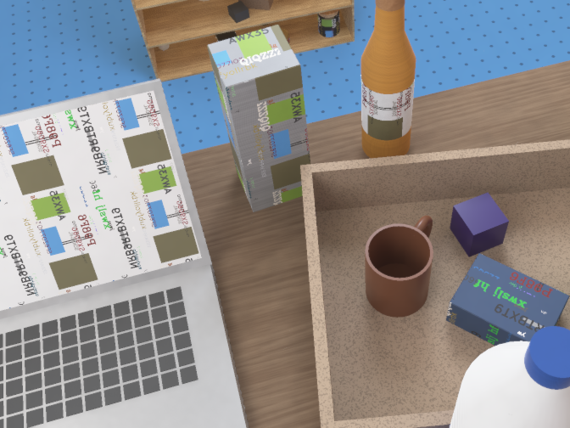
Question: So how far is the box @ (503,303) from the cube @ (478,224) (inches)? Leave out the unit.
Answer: 3.7

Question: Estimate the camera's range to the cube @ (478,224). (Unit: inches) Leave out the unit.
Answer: 29.1

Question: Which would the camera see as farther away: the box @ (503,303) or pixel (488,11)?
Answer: pixel (488,11)

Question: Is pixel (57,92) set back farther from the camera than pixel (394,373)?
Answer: Yes

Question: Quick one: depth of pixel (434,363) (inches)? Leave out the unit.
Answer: 27.5

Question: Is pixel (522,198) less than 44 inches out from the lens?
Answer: Yes

